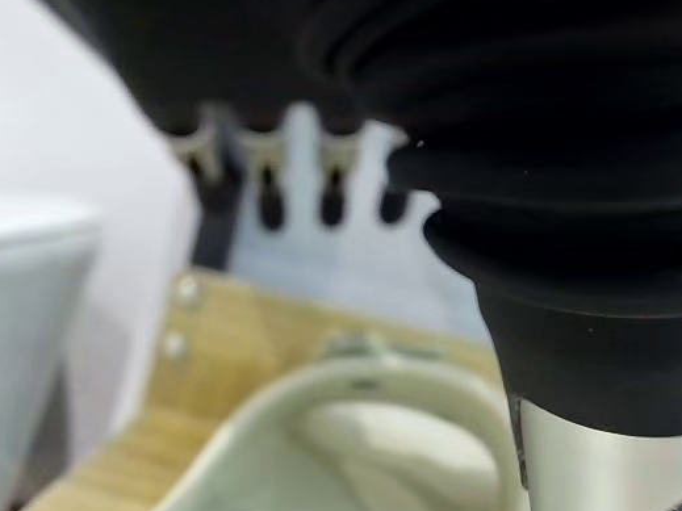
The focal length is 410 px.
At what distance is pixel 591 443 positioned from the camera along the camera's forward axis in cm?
7.8

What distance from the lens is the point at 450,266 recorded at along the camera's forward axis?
7.6 centimetres

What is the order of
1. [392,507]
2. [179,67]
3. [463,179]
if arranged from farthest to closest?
1. [392,507]
2. [179,67]
3. [463,179]

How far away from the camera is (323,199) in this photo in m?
0.175

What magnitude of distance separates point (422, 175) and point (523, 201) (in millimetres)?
17

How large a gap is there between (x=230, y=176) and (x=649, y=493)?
15.8 cm

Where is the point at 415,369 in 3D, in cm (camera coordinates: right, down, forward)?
(4.0, 6.2, 22.1)

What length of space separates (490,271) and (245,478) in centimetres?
13.7

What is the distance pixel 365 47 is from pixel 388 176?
21 millimetres

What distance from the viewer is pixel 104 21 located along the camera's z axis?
0.074 m

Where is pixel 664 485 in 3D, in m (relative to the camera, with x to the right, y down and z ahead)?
(0.060, 0.043, 0.076)

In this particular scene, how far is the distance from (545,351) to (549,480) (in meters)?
0.033

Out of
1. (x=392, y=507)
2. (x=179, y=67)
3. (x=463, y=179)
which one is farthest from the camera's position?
(x=392, y=507)

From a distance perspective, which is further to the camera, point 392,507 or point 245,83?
point 392,507

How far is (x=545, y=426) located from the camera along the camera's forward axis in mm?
84

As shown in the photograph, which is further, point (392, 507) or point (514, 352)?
point (392, 507)

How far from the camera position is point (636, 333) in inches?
2.66

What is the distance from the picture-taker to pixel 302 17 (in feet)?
0.219

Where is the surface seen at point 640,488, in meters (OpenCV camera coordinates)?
(0.057, 0.044, 0.078)

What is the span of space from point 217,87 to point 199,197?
7.5 centimetres

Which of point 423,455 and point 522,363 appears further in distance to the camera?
point 423,455

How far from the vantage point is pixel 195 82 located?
0.091 m

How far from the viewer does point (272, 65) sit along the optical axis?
8.4 centimetres
